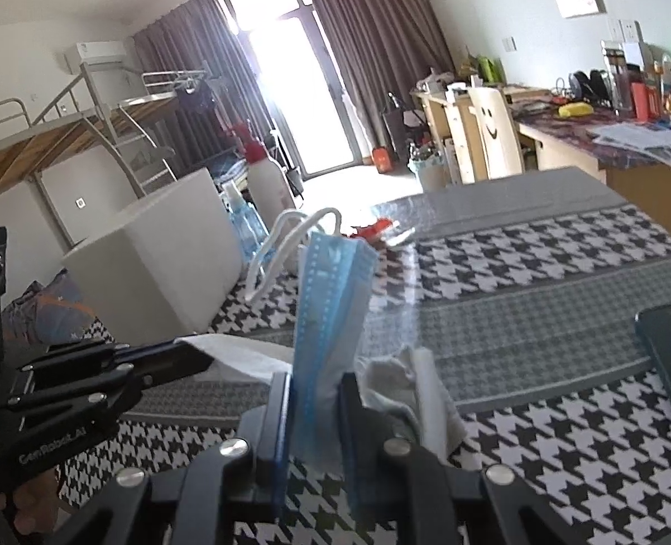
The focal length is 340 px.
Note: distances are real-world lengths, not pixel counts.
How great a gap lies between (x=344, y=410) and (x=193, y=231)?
1.167ft

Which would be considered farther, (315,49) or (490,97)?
(315,49)

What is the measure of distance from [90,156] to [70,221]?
747mm

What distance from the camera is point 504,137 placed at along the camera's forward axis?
92.5cm

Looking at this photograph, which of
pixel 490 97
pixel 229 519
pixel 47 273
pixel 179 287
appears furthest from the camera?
pixel 47 273

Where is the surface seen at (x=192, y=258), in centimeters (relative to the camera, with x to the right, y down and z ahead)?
(-16.9, -1.8, 38.1)

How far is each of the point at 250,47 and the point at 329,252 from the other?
4.142 m

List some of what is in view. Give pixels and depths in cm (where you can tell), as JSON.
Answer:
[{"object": "upright blue face mask", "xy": [332, 316], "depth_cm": 10.5}, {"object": "grey cloth", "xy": [388, 381]}]

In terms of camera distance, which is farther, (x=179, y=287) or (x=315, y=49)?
(x=315, y=49)

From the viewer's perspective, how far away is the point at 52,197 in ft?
6.656

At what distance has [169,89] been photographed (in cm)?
243.2

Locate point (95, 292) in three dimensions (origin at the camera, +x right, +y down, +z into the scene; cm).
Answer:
(-30.4, 2.1, 35.8)

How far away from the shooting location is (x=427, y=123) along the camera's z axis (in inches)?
109.72

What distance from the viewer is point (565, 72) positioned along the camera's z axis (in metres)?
1.132

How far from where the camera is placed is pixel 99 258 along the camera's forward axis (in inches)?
12.58

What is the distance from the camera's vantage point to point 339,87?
344.2 centimetres

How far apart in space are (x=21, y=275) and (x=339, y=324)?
272.0 centimetres

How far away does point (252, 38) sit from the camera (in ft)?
10.453
